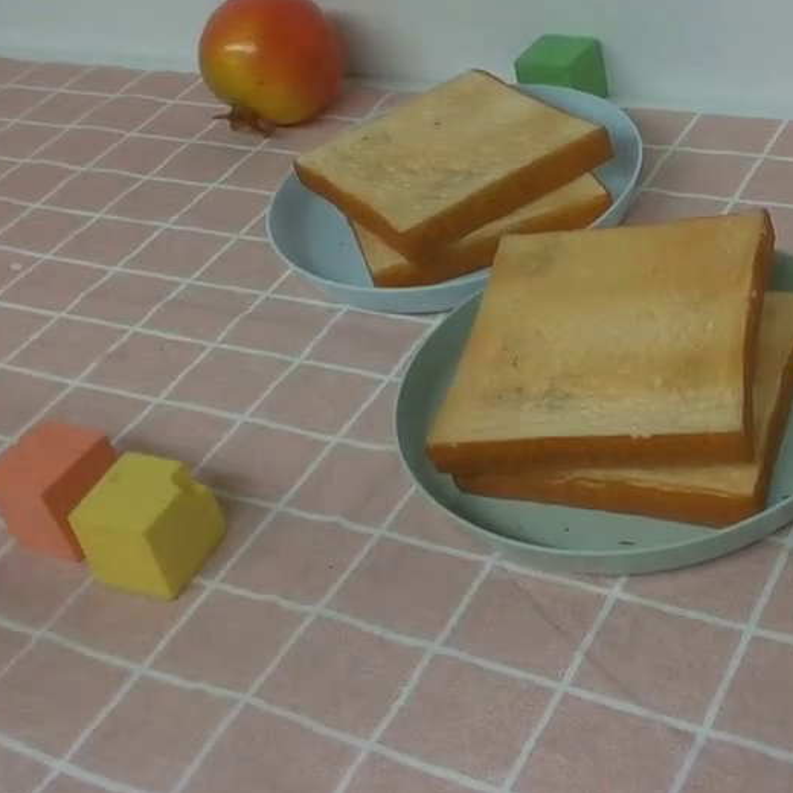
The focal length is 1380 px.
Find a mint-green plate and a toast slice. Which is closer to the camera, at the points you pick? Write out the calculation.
Mint-green plate: pixel (571, 540), depth ≈ 48.4 cm
Toast slice: pixel (468, 151), depth ≈ 65.5 cm
Depths: 48.4 < 65.5
Closer to the camera: mint-green plate
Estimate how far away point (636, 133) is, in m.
0.673
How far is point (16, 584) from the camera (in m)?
0.523
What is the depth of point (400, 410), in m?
0.534
